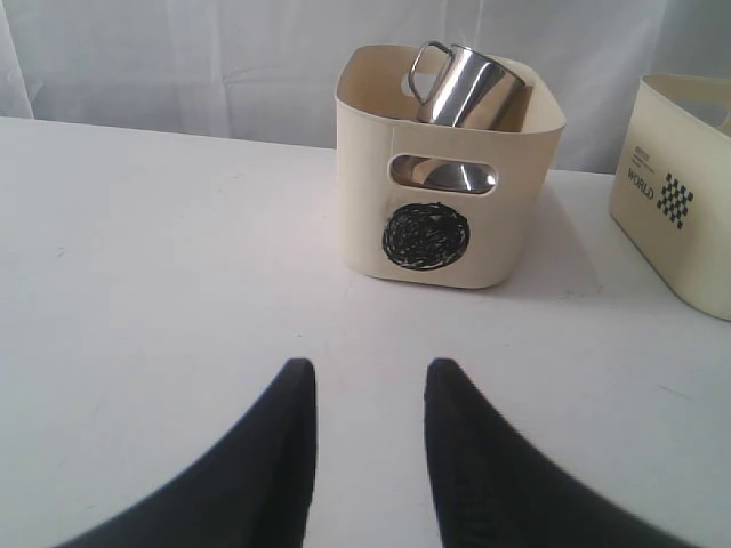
Estimate how far from the lens the spot at (360,462) is. Answer in a sentence.
Answer:
From the viewpoint of this photo, the spot at (360,462) is 319 mm away.
Estimate the camera's range to the spot at (107,166). Answer in a sentence.
Answer:
The spot at (107,166) appears at a camera distance of 623 mm.
Estimate the depth separation of the spot at (361,179) relative to the spot at (430,492). Answer in a sentence.
Answer:
How much farther the spot at (361,179) is than the spot at (430,492) from the camera: 115 mm.
What's the camera depth reading for the spot at (242,327)? Answer in a sentence.
Answer:
Judging by eye, the spot at (242,327) is 410 mm from the camera.
Give me the depth of the spot at (291,419). Answer in a sentence.
Answer:
The z-distance from the camera to the spot at (291,419) is 90 mm.
From where this photo was taken, how far away is the spot at (382,220)? Answer in a sentence.
Answer:
Relative to the camera, the spot at (382,220) sits at a depth of 435 mm.
Between the spot at (291,419) and the spot at (361,179), what's the distance? Answer in a sentence.
Answer:
The estimated distance from the spot at (361,179) to the spot at (291,419) is 341 mm.
